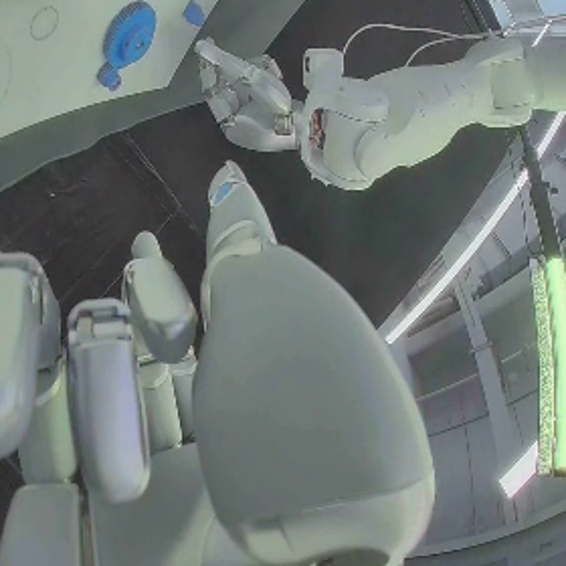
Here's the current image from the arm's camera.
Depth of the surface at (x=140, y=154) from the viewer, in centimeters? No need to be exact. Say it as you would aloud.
eighty-seven centimetres
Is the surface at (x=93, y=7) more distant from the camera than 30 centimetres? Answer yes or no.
no
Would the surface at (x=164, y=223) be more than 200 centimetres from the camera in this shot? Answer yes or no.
no
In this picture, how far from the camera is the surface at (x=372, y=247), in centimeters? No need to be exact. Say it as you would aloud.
one hundred eighteen centimetres
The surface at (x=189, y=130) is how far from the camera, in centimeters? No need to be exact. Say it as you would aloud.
eighty-nine centimetres
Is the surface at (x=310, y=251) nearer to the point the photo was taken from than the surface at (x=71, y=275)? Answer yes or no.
no
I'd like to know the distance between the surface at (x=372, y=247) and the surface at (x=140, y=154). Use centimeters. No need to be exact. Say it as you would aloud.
one hundred centimetres
